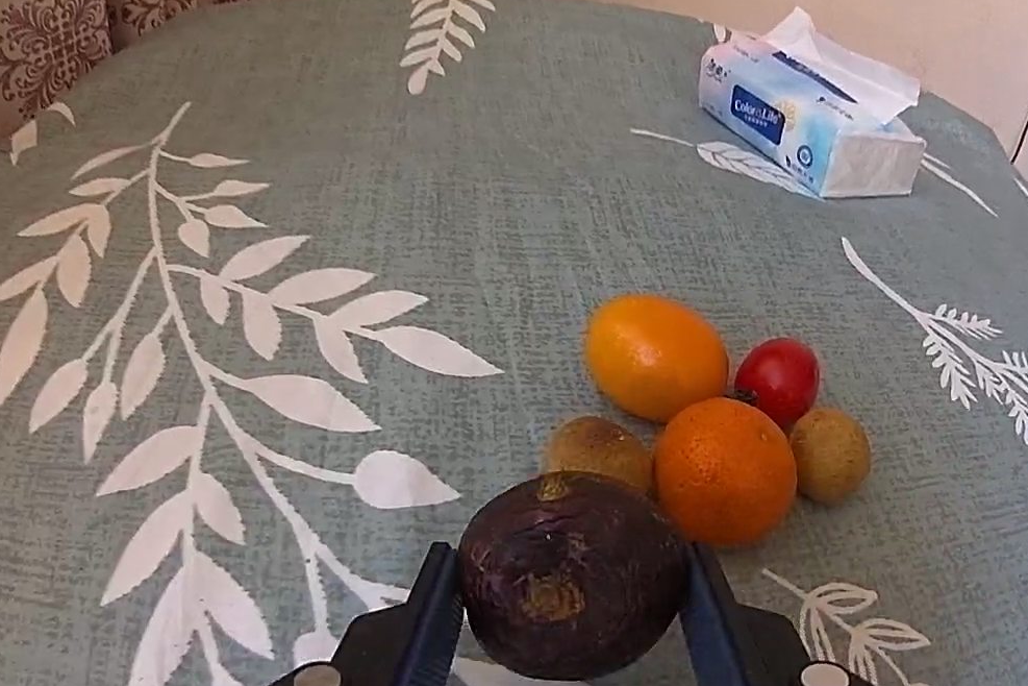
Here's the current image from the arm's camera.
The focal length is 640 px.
1. Which side of the dark purple fruit at x=571, y=577 needs a block so the red tomato at x=777, y=378 can't slide sideways into it, left or right, from the camera's view?
right
2. To widen the gap between the red tomato at x=777, y=378 and the small brown fruit at x=599, y=449 by nudging only the small brown fruit at x=599, y=449, which side of the small brown fruit at x=599, y=449 do you touch, left or right, in the camera's view?
right
